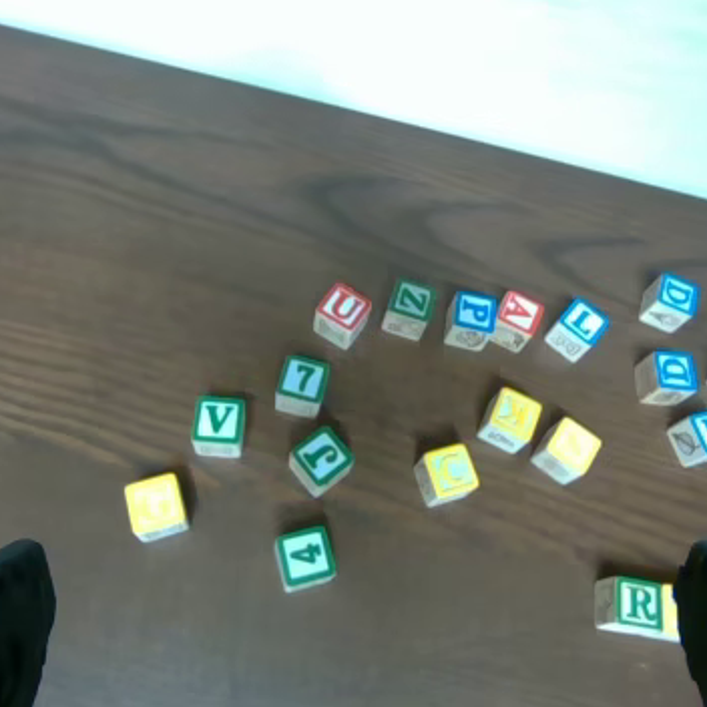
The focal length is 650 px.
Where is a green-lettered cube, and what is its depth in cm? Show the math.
Position in the image: (304, 549)
Edges: (297, 531), (312, 585)
Size in the image = √((312 − 297)² + (585 − 531)²) = 56 px
Physical size ≈ 3.2 cm
Depth = focal length × physical size ÷ size in the image = 650 × 3.2 ÷ 56 = 37.1 cm
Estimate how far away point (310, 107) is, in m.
0.577
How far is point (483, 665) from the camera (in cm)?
40.0
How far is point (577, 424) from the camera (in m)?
0.479
